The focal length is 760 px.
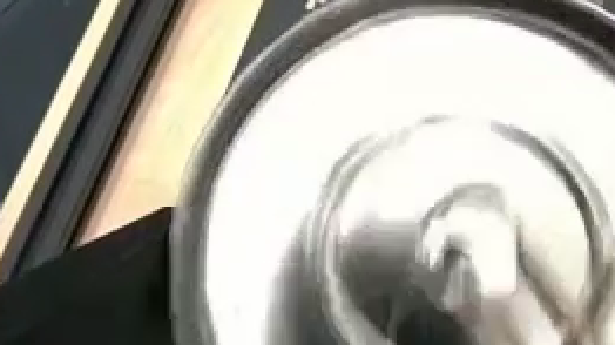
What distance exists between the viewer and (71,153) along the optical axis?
1.084ft

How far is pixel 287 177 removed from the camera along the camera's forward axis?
0.104 meters

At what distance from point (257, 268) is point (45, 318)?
33 millimetres

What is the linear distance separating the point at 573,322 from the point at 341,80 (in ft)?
0.146

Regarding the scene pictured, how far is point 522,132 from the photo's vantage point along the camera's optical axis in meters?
0.101

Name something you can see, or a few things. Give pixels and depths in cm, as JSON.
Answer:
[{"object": "silvery cylindrical candle stick holder", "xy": [463, 233], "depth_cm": 9.9}]

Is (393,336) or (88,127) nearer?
(393,336)

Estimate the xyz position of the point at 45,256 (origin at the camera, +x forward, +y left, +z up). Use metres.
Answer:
(0.322, 0.104, -0.033)

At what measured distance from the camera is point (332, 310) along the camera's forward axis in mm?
102

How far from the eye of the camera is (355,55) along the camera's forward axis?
4.16 inches

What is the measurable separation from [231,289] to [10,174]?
0.655 metres

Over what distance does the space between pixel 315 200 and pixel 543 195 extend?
30mm

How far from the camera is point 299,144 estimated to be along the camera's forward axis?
10.5 cm

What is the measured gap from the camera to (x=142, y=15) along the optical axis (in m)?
0.342

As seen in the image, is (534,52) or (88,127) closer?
(534,52)

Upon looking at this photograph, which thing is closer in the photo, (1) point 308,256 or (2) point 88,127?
(1) point 308,256

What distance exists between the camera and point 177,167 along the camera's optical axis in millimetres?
335

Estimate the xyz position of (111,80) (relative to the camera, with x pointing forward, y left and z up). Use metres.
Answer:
(0.336, 0.084, 0.040)
